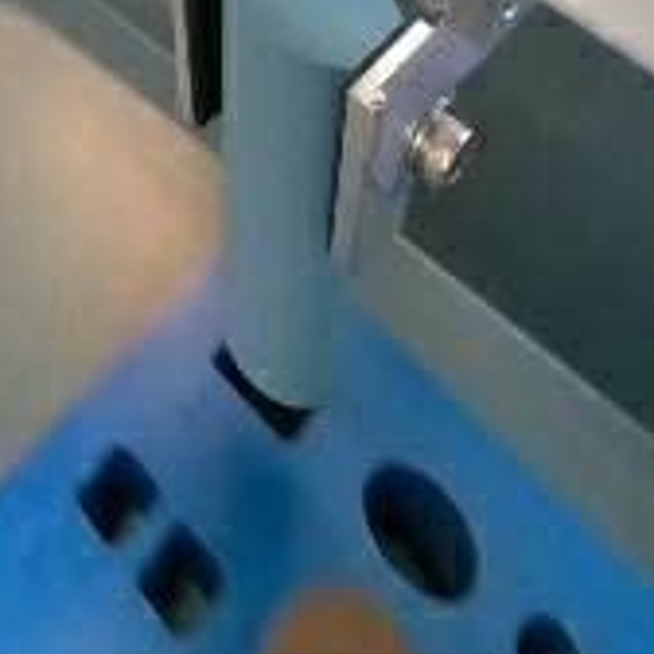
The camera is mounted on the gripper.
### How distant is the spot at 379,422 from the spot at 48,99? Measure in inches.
About 10.3in.

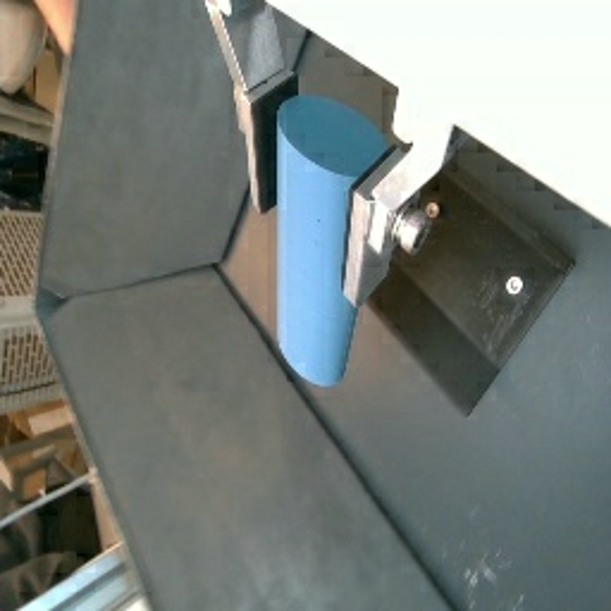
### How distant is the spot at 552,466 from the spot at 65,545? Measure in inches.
About 50.8in.

